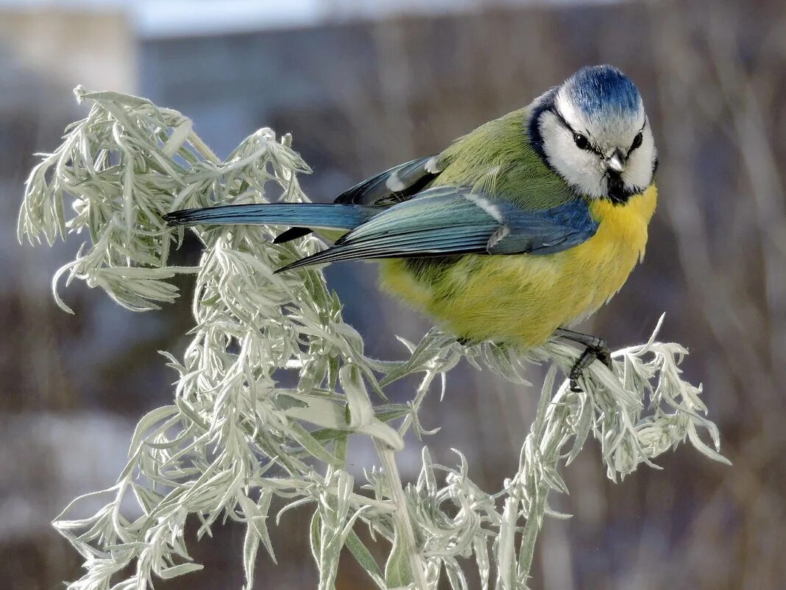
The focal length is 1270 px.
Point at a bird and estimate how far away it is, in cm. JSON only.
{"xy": [499, 218], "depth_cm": 27.8}
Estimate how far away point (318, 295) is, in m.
0.22
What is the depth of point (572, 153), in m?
0.29
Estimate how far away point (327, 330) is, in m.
0.22
